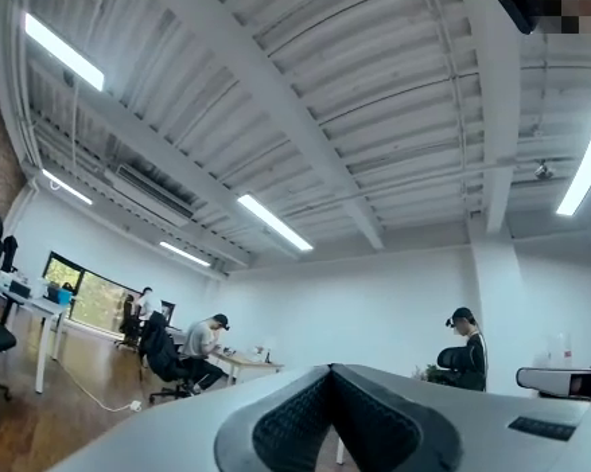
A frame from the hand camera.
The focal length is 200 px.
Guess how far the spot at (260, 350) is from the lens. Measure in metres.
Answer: 2.74 m
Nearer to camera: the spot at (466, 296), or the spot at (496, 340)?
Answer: the spot at (496, 340)
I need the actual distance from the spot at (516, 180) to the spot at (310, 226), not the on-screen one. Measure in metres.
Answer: 2.87 m
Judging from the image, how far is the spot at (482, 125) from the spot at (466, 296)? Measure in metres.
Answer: 1.89 m
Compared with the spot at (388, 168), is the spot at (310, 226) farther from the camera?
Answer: yes
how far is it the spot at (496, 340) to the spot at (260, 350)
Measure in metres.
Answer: 3.02 m
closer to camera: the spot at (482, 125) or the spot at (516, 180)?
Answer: the spot at (482, 125)
